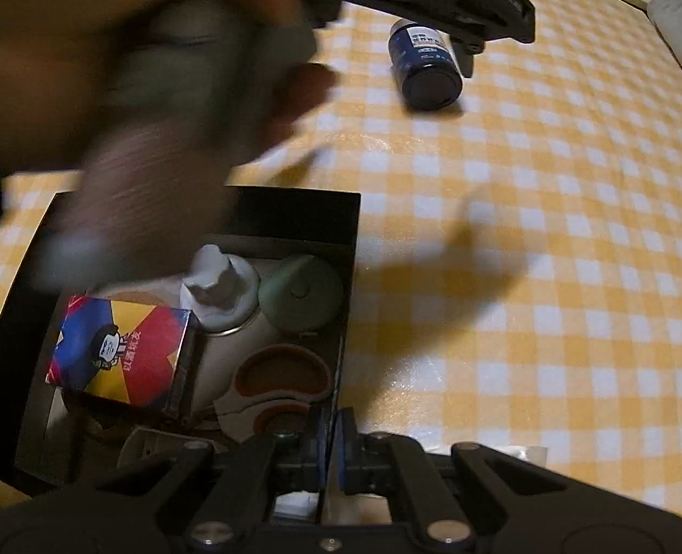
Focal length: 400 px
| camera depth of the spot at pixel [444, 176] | 29 cm |
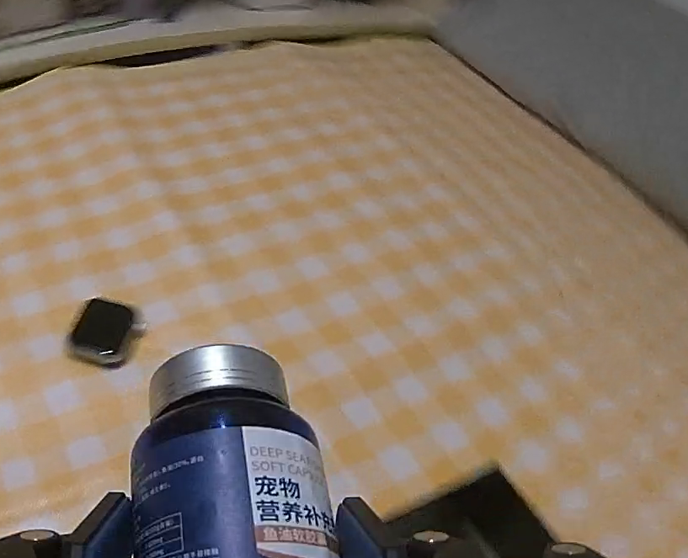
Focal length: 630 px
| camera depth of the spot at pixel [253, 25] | 71 cm |
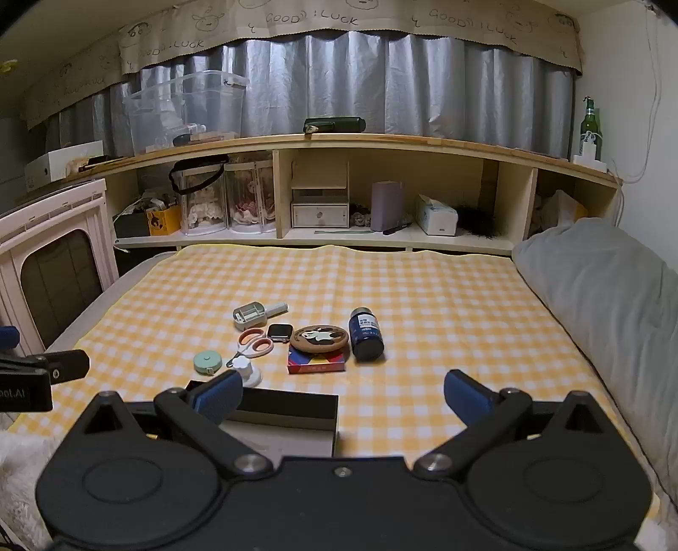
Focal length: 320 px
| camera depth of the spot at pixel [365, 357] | 50 cm |
